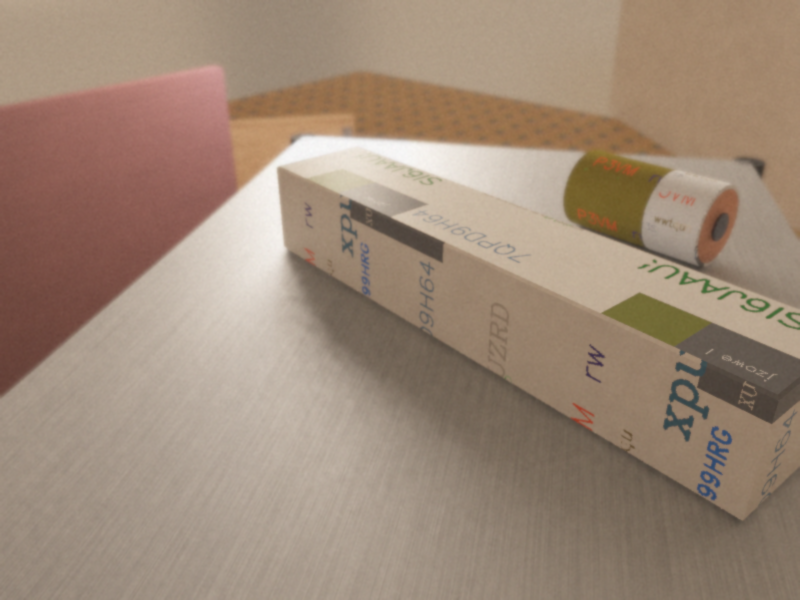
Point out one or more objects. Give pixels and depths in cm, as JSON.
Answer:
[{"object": "box", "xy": [566, 317], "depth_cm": 19.2}]

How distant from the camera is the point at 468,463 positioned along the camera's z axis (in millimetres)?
188

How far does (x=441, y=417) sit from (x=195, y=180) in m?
0.81

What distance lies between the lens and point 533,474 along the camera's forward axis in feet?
0.60

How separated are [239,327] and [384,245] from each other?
0.06 m

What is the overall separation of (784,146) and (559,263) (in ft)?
12.06

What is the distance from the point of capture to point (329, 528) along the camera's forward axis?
169mm

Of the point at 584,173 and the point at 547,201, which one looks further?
the point at 547,201

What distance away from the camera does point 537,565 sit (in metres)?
0.16

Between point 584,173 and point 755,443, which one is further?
point 584,173

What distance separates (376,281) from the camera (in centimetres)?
25.8

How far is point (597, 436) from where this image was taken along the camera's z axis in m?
0.20

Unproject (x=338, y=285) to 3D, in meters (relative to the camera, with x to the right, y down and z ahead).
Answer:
(-0.023, -0.005, 0.275)

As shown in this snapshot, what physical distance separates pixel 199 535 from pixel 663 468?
0.375ft

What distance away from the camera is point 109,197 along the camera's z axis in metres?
0.86

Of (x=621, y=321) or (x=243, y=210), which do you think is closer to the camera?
(x=621, y=321)

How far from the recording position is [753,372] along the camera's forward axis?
160 millimetres

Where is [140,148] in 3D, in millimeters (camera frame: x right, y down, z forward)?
(-311, -182, 871)
